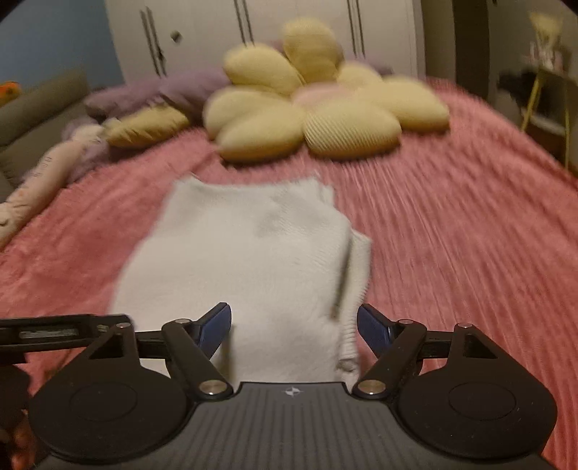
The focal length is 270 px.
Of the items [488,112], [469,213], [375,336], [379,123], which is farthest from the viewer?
[488,112]

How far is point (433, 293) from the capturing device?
195 mm

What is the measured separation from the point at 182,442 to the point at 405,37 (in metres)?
2.24

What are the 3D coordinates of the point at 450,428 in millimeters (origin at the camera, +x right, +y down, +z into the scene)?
(32, 37, 38)

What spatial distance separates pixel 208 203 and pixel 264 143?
0.16m

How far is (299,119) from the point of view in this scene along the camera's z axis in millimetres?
439

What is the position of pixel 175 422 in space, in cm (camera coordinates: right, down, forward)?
(-2.4, 3.6, 4.2)

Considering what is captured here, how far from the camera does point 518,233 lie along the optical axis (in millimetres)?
209

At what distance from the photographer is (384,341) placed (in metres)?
0.10

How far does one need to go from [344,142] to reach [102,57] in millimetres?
2514

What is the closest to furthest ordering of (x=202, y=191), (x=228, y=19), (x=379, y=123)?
(x=202, y=191), (x=379, y=123), (x=228, y=19)

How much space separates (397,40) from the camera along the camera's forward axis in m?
1.45

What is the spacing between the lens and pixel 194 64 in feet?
5.65

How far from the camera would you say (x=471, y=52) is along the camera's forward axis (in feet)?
6.74

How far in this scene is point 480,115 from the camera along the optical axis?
46.1 cm

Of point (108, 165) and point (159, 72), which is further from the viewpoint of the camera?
point (159, 72)

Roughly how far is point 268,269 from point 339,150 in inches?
9.87

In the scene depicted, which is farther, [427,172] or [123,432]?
[427,172]

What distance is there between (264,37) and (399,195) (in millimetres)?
1983

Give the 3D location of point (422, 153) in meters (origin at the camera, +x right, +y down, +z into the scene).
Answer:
(0.194, -0.136, 0.353)

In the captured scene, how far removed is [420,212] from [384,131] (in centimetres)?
16.4

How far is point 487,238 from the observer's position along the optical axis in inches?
8.57

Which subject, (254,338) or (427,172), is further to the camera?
(427,172)
